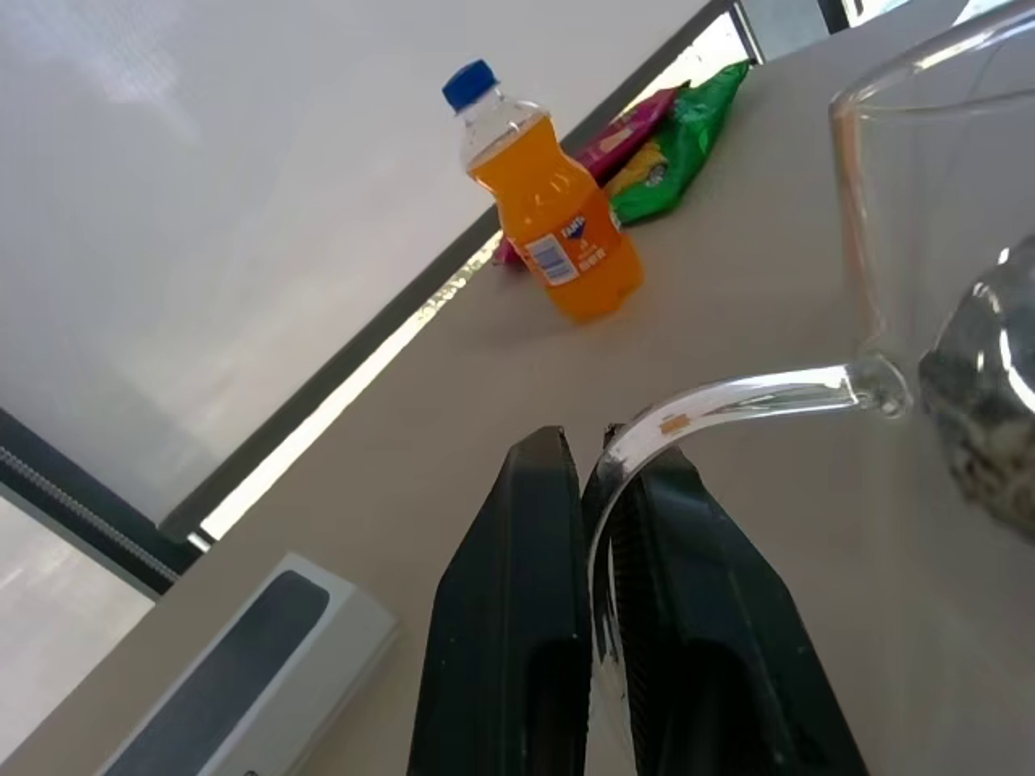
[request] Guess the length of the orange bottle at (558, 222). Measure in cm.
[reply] 15.5 cm end to end.
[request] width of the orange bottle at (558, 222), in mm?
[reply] Around 51 mm, I'd say.
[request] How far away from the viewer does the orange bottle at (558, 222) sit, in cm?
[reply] 35.5 cm.
